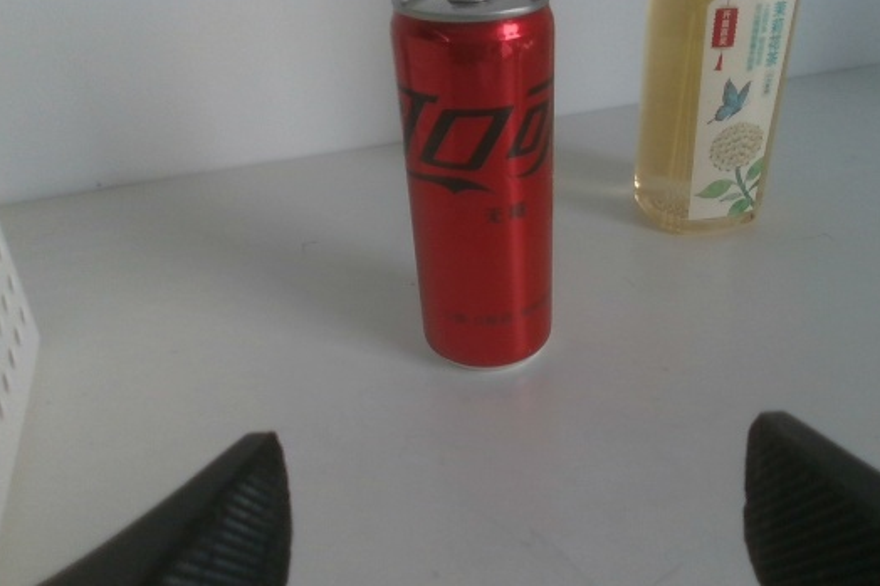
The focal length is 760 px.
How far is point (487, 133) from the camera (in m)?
0.253
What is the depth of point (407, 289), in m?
0.382
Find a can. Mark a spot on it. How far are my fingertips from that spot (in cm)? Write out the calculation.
Where the fingertips would meet: pixel (519, 482), depth ≈ 11.9 cm
Can: pixel (474, 167), depth ≈ 25.9 cm
Forward = object depth − fingertip depth = 25.9 − 11.9 = 14.0 cm
Right of the fingertips ≈ -1.1 cm
Down from the fingertips ≈ -7.1 cm
Straight-line distance = √(forward² + right² + down²) = √(14.0² + (-1.1)² + (-7.1)²) = 15.7 cm
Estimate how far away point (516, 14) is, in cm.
23.7
